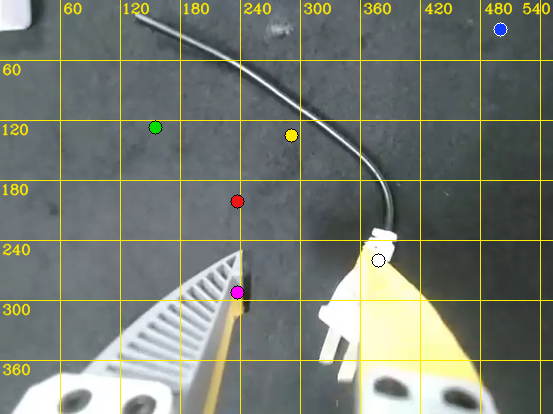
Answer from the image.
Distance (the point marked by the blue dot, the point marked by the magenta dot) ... 12.6 cm
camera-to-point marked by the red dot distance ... 15.9 cm
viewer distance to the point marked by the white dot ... 12.7 cm
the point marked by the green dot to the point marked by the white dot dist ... 10.3 cm
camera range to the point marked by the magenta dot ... 11.5 cm
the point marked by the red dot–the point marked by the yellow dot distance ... 3.4 cm
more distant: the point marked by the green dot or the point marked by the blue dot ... the point marked by the green dot
